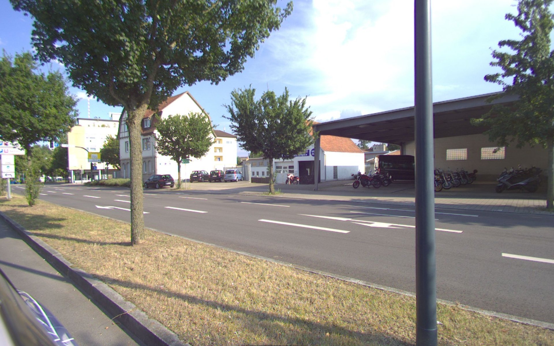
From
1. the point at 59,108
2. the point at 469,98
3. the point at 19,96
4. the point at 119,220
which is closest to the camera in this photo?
the point at 119,220

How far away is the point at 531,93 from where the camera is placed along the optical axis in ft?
36.9

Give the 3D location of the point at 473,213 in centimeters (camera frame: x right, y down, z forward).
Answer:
(713, 144, 1020)

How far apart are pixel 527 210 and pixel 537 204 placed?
5.88 feet

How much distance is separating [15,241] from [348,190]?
18.3m

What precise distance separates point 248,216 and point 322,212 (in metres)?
2.79

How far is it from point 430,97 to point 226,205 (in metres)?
12.5

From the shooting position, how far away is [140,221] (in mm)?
8897

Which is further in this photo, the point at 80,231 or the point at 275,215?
the point at 275,215

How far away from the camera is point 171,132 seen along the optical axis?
2629cm

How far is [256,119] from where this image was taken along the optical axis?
19.4 metres

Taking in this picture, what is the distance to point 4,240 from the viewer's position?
6.57m

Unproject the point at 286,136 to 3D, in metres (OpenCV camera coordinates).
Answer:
(0.95, -2.39, 19.89)

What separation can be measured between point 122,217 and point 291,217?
231 inches

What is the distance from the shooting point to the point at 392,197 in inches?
631

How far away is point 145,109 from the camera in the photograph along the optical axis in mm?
5131

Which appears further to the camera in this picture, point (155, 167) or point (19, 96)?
point (155, 167)

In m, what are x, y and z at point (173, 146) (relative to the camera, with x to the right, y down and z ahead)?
(-9.45, -2.36, 27.36)

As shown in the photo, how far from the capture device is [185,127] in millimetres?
25906

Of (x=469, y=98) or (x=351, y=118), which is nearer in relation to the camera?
(x=469, y=98)

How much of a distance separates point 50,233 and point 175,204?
8006 mm

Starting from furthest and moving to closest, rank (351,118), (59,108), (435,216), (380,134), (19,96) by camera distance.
1. (380,134)
2. (351,118)
3. (59,108)
4. (19,96)
5. (435,216)

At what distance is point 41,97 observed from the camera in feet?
37.2
